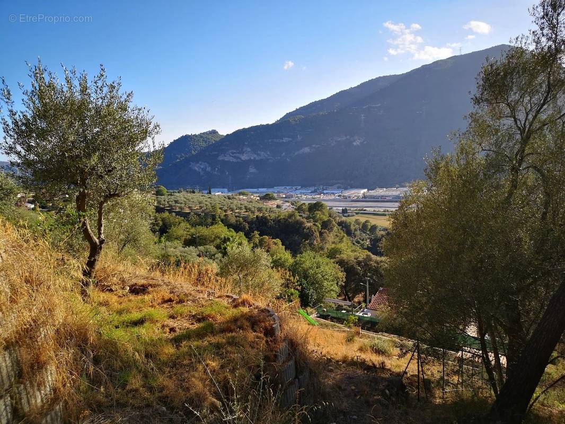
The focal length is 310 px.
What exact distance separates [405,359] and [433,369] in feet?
3.79

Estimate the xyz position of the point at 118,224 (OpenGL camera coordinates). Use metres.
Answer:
(-6.93, -0.55, -12.91)

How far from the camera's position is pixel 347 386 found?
21.8ft

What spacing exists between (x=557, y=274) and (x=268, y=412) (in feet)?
19.4

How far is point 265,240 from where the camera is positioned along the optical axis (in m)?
49.1

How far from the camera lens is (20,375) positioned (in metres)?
2.81

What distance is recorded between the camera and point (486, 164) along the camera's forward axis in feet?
25.9

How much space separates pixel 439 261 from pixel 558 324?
6.96 ft

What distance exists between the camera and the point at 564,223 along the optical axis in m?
5.96

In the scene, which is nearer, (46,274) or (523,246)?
(46,274)

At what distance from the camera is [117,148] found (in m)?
6.06

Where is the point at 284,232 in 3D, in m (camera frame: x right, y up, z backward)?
(0.36, -3.99, -59.69)

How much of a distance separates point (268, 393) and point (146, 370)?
5.66 ft

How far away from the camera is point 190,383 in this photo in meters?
3.94

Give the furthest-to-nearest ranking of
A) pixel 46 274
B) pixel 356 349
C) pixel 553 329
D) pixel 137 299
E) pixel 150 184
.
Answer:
pixel 356 349, pixel 150 184, pixel 137 299, pixel 553 329, pixel 46 274

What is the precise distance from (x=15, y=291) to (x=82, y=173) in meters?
3.21

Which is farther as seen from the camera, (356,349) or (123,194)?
(356,349)

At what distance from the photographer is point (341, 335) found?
12.5m

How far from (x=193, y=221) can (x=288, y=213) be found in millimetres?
20824

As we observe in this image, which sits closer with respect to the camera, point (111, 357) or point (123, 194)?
point (111, 357)

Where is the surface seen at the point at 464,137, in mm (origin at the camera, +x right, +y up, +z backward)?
(5575, 2280, -9359)

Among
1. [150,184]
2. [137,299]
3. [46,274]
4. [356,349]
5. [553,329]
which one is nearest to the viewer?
[46,274]

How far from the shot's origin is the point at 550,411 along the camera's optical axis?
580cm
